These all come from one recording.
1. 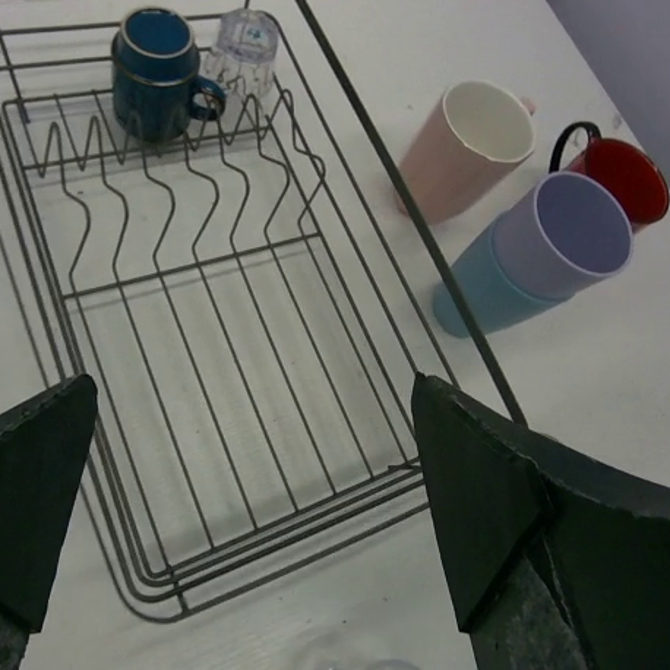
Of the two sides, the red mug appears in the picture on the right.
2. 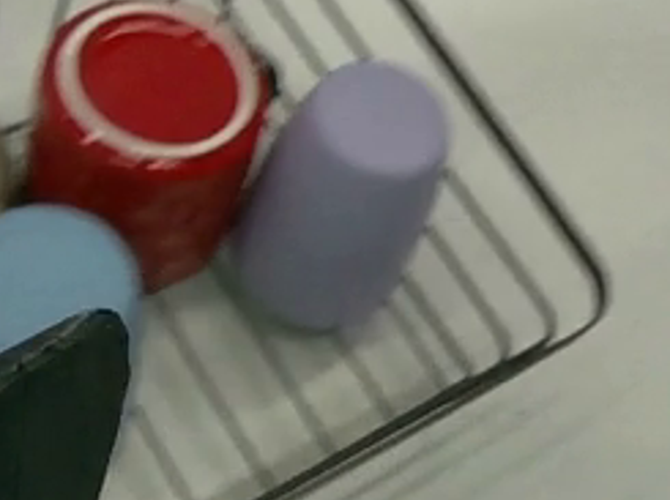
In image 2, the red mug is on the left.
